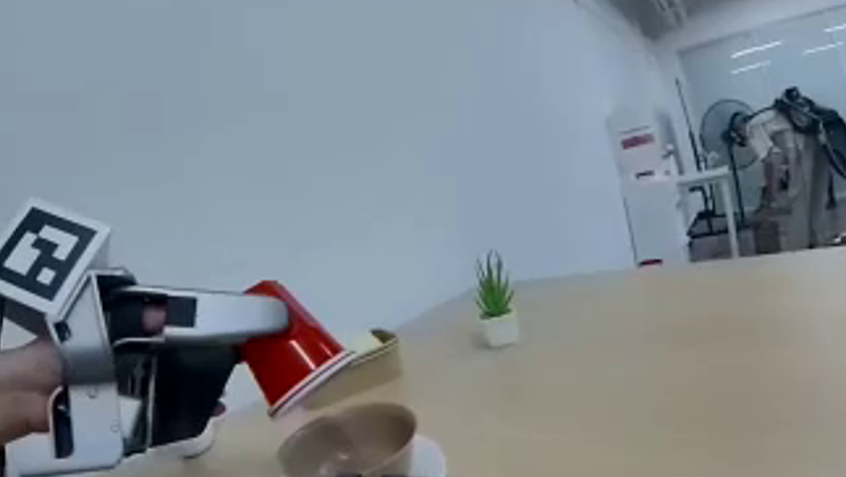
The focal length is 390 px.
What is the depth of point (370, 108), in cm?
90.2
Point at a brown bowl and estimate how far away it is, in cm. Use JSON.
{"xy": [367, 438], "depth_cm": 34.6}
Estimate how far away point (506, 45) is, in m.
1.41
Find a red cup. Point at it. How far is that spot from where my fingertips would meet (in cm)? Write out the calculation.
Where the fingertips would meet: pixel (346, 474), depth ≈ 10.7 cm
Red cup: pixel (286, 365), depth ≈ 23.8 cm
Ahead = object depth - fingertip depth = 23.8 - 10.7 = 13.1 cm
Right of the fingertips ≈ -4.5 cm
Down from the fingertips ≈ -0.6 cm
Distance = √(ahead² + right² + down²) = √(13.1² + (-4.5)² + (-0.6)²) = 13.9 cm
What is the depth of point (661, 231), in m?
2.13
